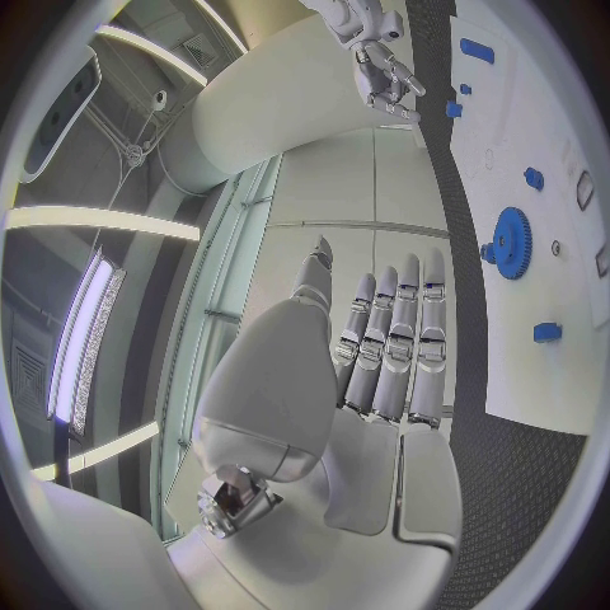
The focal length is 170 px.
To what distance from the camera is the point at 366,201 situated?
123.3 centimetres

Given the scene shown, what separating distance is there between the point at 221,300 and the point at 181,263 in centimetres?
59.9

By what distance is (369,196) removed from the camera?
123.2cm

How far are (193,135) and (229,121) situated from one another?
0.393 meters

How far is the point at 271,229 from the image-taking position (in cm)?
159.9

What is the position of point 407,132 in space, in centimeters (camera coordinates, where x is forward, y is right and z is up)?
(123.6, 99.9, 140.1)

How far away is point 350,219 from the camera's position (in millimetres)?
1259

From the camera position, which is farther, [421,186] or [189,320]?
[189,320]

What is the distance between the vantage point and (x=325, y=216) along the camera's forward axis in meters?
1.359

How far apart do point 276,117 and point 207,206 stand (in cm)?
112.0

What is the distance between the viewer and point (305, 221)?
1.427 m

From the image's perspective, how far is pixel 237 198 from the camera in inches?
74.11

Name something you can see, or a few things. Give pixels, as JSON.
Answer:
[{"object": "gear", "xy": [512, 243]}]

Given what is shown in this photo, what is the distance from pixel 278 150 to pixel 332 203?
878mm

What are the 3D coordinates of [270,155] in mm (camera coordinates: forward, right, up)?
(1629, -421, 1344)

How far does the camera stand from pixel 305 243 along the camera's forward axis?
1.386 meters

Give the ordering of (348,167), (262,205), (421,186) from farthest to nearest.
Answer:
(262,205)
(348,167)
(421,186)
